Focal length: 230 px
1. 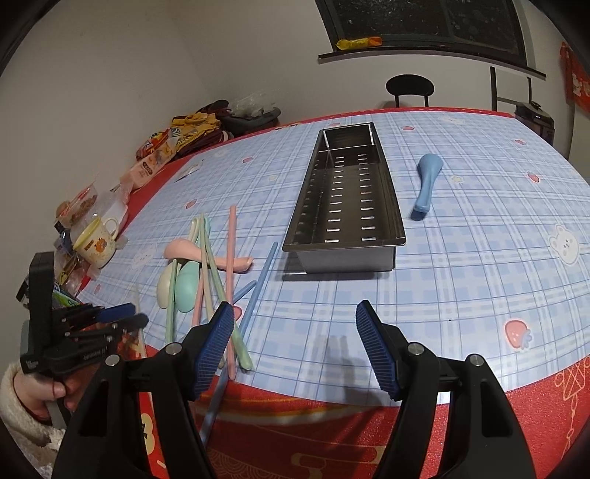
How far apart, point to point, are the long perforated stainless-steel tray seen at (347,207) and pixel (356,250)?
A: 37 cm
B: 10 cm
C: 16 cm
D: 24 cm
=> B
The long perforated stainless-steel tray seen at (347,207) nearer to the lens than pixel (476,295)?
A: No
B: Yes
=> A
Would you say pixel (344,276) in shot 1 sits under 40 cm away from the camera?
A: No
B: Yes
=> B
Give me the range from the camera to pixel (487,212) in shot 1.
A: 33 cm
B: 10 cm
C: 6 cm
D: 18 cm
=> D
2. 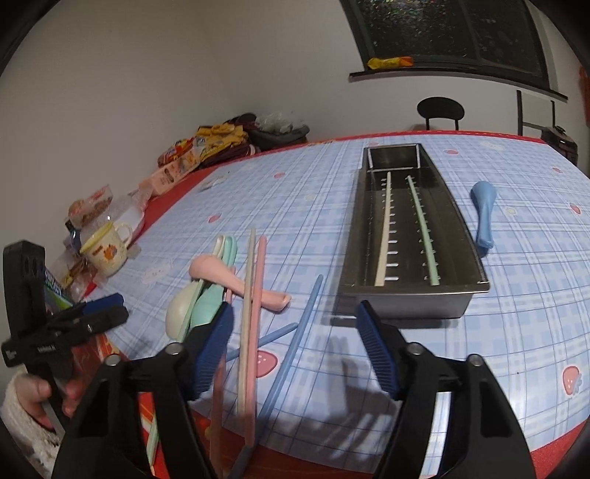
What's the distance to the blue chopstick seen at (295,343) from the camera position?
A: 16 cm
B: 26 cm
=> A
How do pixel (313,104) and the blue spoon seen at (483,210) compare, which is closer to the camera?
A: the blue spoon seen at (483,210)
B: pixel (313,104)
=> A
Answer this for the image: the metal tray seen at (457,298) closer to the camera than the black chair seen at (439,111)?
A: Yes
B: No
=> A
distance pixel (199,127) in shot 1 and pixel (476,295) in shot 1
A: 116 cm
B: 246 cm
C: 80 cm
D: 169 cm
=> A
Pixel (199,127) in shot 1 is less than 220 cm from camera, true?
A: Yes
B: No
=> A
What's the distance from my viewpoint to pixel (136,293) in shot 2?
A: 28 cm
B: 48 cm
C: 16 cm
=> A
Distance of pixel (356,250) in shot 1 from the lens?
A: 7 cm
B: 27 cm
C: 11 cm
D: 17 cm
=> D
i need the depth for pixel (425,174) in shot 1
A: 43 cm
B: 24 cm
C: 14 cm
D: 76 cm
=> B
